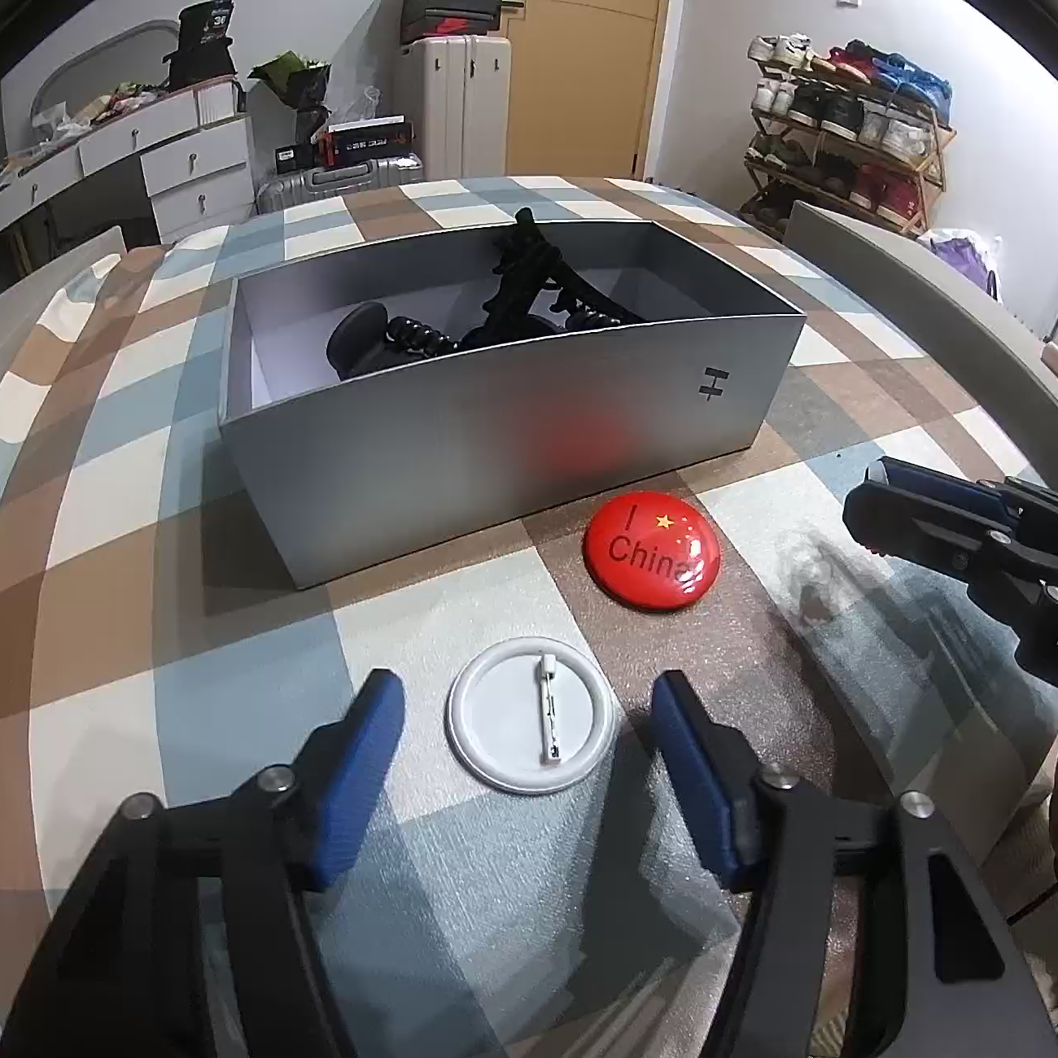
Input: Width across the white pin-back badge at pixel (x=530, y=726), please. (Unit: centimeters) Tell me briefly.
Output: Width-wise, the white pin-back badge at pixel (x=530, y=726) comes in at 4.4 centimeters.
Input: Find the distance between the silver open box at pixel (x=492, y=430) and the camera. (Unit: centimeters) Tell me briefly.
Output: The silver open box at pixel (x=492, y=430) has a depth from the camera of 12.6 centimeters.
